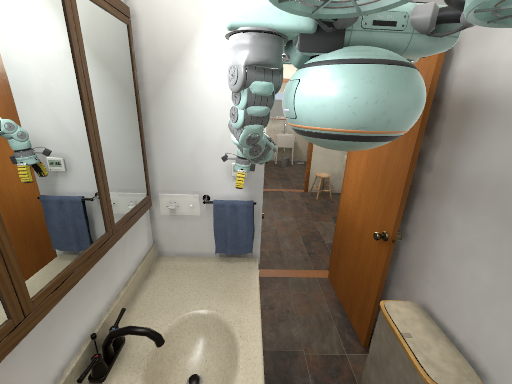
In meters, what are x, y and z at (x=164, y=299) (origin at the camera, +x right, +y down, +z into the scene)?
(-0.407, 0.478, 1.082)

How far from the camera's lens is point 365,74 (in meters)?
0.476

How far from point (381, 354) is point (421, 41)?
1.487 meters

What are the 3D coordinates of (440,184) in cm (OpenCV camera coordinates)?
(96.4, -3.9, 127.2)

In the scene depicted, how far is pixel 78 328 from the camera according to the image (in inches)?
30.03

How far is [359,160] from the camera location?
1903mm

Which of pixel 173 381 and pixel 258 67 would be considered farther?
pixel 173 381

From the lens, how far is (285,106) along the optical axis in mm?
609

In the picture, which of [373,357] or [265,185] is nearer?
[373,357]

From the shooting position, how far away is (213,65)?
1066 millimetres

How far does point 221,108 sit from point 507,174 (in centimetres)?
119.4

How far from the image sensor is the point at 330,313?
82.71 inches

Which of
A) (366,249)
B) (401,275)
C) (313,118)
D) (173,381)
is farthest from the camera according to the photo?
(366,249)

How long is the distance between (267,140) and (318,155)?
4325mm

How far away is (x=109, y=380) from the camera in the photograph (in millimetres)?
762

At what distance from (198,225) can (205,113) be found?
586 mm

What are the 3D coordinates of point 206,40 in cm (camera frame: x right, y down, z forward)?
(-21.0, -64.3, 103.3)

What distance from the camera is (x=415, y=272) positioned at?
144.1cm

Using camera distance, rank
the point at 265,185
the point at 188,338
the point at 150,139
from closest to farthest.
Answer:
the point at 188,338 < the point at 150,139 < the point at 265,185

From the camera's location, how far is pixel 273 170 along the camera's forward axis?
21.895ft

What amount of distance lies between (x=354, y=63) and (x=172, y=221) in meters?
1.130

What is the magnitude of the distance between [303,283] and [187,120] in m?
1.978

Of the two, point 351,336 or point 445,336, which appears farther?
point 351,336
